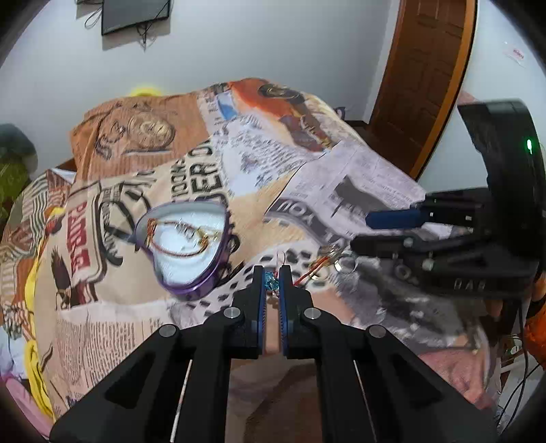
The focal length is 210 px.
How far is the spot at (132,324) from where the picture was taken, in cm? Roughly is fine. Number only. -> 14
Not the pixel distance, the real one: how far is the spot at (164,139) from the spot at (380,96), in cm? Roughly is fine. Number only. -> 211
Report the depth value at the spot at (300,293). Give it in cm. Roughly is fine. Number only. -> 10
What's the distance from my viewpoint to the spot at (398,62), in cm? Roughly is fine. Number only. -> 128
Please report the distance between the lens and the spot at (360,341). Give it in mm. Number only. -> 65
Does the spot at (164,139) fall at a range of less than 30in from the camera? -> Yes.
